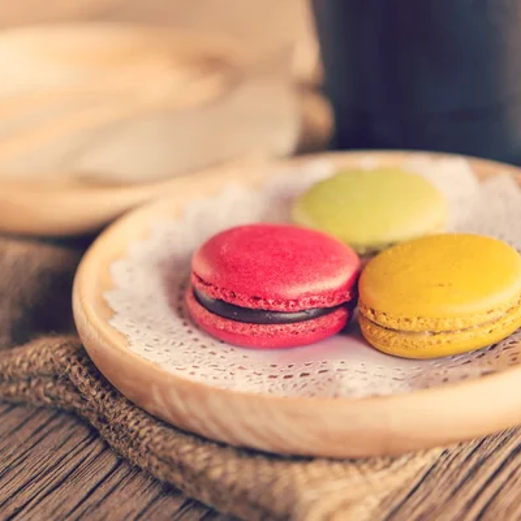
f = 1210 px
Any idea how wide the pink macaron seen at (272,285) is? Measure in cm. A rough figure will do. Write numbers in words.

four centimetres

What is the real-world size of the chocolate filling at its longest? Measure in cm. A rough figure will do. Write numbers in words.

four centimetres

real length of the green macaron seen at (373,207)? Measure in cm. A rough figure will do. Write numbers in words.

five centimetres

